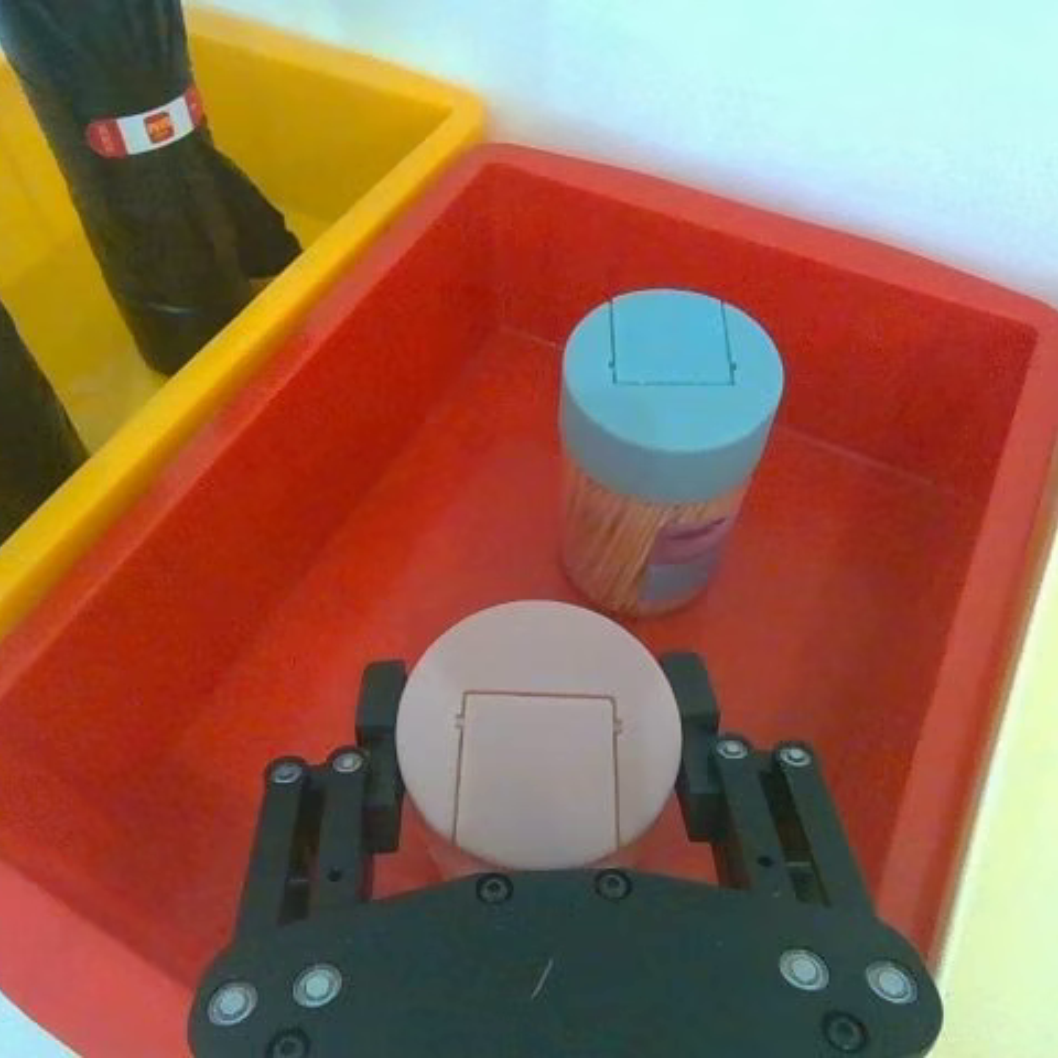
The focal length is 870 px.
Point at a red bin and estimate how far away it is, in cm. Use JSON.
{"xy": [937, 664], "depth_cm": 16.7}
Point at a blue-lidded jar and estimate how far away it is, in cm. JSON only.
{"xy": [673, 441], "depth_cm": 18.1}
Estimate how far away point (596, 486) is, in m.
0.201
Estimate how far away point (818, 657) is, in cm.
24.3
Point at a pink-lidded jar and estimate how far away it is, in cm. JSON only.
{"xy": [538, 761], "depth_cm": 14.6}
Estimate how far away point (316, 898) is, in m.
0.120
